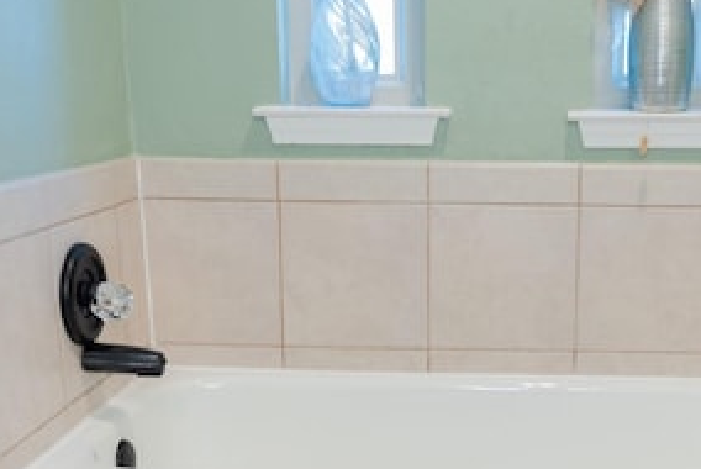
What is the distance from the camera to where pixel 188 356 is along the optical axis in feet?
7.43

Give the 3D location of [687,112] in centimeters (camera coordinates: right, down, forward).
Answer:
(72, -26, 198)

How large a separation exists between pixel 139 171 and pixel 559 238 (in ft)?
3.10

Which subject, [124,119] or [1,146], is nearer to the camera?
[1,146]

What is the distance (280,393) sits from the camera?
7.04 feet

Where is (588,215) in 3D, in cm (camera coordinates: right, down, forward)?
(52, -4, 205)

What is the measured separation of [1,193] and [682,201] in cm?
132

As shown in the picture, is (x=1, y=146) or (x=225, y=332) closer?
(x=1, y=146)

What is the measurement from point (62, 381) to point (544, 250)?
3.30ft

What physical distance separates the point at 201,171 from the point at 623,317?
992mm

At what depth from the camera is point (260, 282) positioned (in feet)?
7.24

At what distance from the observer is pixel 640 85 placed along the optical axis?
6.52 ft

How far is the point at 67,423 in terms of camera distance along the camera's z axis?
1.83m

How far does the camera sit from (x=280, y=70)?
216 cm

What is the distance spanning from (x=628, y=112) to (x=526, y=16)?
0.97 feet

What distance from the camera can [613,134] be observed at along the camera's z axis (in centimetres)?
200

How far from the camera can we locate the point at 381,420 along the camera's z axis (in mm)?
2109

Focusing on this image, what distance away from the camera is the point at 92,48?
2.04m

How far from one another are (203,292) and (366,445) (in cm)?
51

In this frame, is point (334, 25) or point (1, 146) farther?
point (334, 25)

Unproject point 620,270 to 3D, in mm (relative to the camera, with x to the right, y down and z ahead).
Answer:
(597, 77, 2053)
